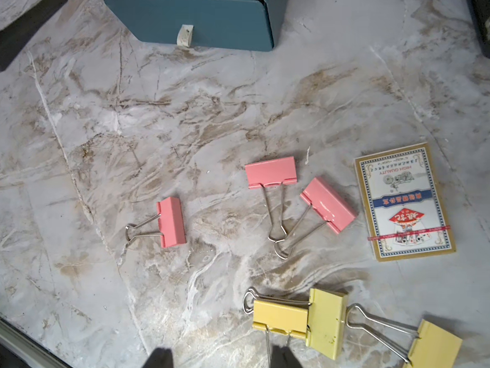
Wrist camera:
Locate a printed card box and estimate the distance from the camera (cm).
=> (403, 202), 24.0cm
